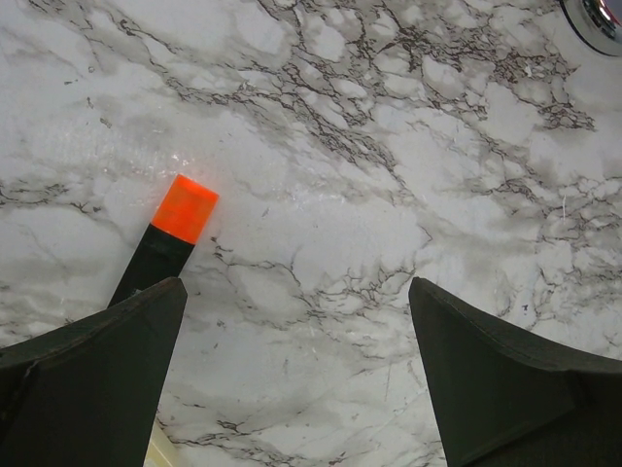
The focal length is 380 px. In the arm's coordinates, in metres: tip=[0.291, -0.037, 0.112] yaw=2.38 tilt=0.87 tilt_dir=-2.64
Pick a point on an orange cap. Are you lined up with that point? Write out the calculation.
Orange cap: pixel (189, 203)
Where the gripper would land if lowered straight down: (250, 259)
Gap right in the picture ≈ -0.037 m
Gap up in the picture ≈ 0.034 m
Picture right, in the arm's axes = (cos(yaw), sin(yaw)) = (cos(2.38), sin(2.38)) = (-0.724, 0.690)
Picture up, in the arm's axes = (-sin(yaw), cos(yaw)) = (-0.690, -0.724)
Move = gap right · picture right + gap up · picture up = -0.037 · (-0.724, 0.690) + 0.034 · (-0.690, -0.724) = (0.003, -0.050) m
Target = tip + move = (0.291, -0.037) + (0.003, -0.050) = (0.294, -0.087) m
Length of the move = √(0.003² + (-0.050)²) = 0.050 m
Lined up (within 0.02 m)? 0.050 ≥ 0.02, so no
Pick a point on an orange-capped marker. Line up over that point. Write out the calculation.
Orange-capped marker: pixel (169, 238)
Where the gripper would land if lowered straight down: (250, 259)
Gap right in the picture ≈ -0.048 m
Gap up in the picture ≈ 0.015 m
Picture right, in the arm's axes = (cos(yaw), sin(yaw)) = (cos(2.38), sin(2.38)) = (-0.724, 0.690)
Picture up, in the arm's axes = (-sin(yaw), cos(yaw)) = (-0.690, -0.724)
Move = gap right · picture right + gap up · picture up = -0.048 · (-0.724, 0.690) + 0.015 · (-0.690, -0.724) = (0.024, -0.044) m
Target = tip + move = (0.291, -0.037) + (0.024, -0.044) = (0.315, -0.081) m
Length of the move = √(0.024² + (-0.044)²) = 0.050 m
Lined up to begin with (within 0.02 m)? 0.050 ≥ 0.02, so no
